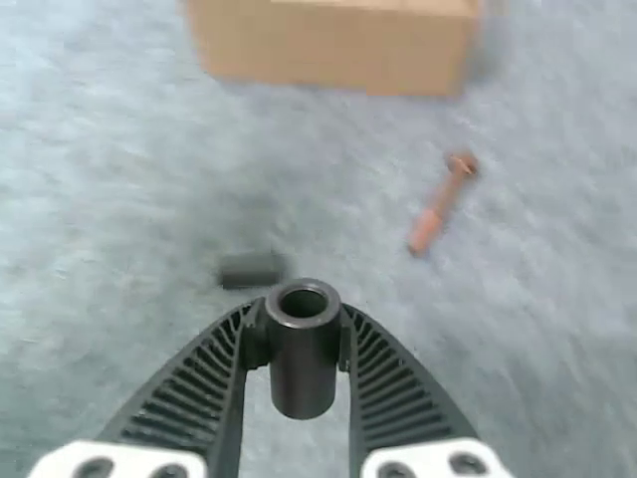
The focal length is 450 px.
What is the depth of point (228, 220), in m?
0.280
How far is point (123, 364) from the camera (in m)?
0.238
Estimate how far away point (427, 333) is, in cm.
24.3
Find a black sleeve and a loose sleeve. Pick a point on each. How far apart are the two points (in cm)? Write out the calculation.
Black sleeve: pixel (301, 344), depth ≈ 11.5 cm
Loose sleeve: pixel (251, 270), depth ≈ 24.7 cm
Gap in the image plane ≈ 3.7 cm
Depth gap = 24.7 − 11.5 = 13.2 cm
Distance = √(gap in the image plane² + depth gap²) = √(3.7² + 13.2²) = 13.7 cm
